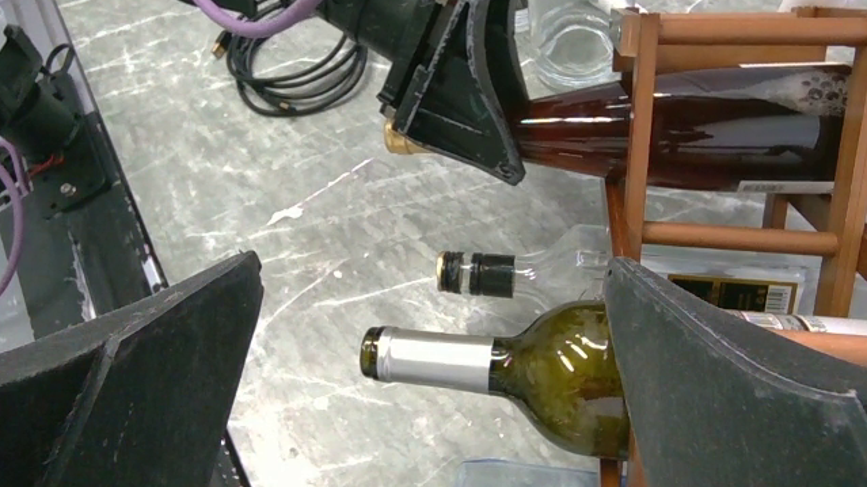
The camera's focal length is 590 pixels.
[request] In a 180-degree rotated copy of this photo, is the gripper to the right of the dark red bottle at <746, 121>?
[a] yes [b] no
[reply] a
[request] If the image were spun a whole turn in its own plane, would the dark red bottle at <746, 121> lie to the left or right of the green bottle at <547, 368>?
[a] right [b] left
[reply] a
